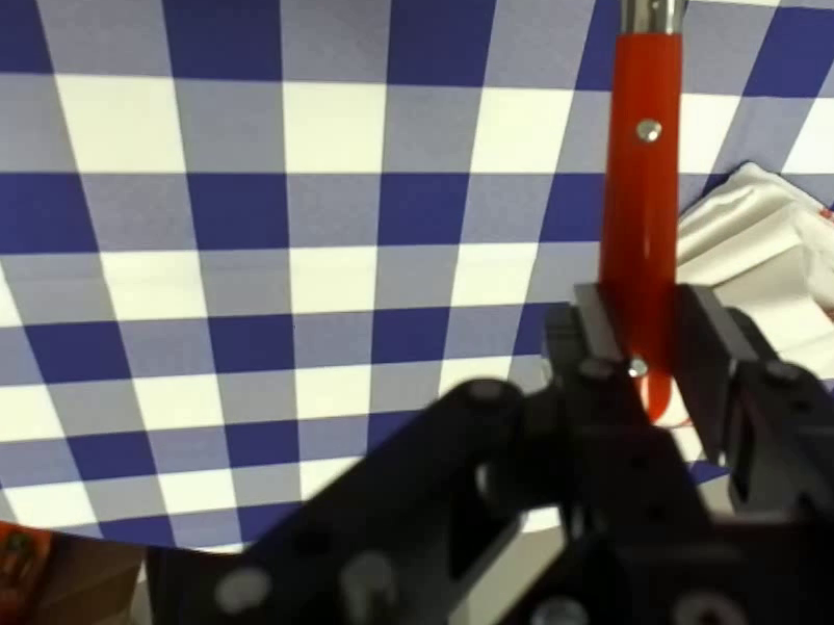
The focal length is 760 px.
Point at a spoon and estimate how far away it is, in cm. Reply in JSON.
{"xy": [642, 188], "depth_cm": 15.8}
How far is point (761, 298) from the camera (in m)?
0.38
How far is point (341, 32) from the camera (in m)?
0.29
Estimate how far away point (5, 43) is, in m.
0.27
